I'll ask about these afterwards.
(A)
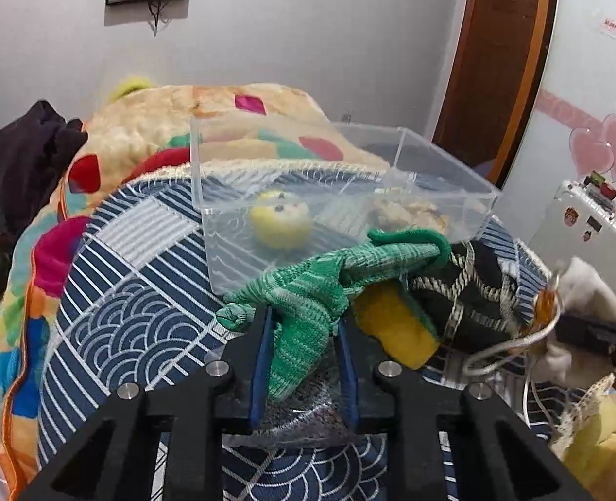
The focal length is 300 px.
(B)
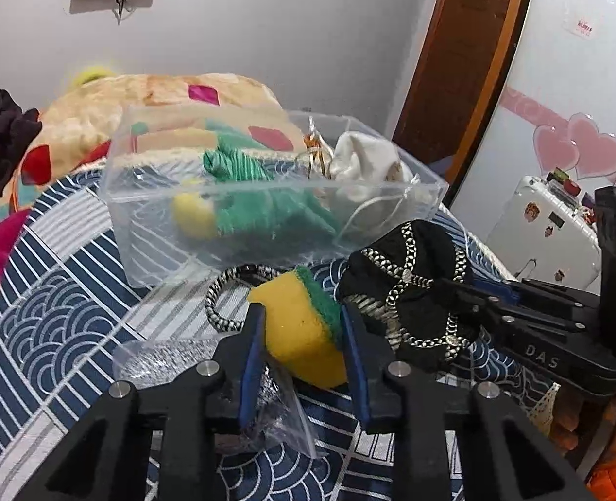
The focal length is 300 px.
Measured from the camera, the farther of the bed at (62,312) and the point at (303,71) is the point at (303,71).
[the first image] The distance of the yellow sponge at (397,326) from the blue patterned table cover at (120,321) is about 7 inches.
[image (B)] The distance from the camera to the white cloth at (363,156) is 9 inches.
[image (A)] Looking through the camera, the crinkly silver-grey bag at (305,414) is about 4 inches away.
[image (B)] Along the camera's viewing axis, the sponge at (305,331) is 5 inches out.
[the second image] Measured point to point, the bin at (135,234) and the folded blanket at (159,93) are 25 inches apart.
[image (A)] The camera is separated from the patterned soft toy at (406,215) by 8 inches.
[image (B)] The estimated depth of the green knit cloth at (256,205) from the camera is 7 inches.
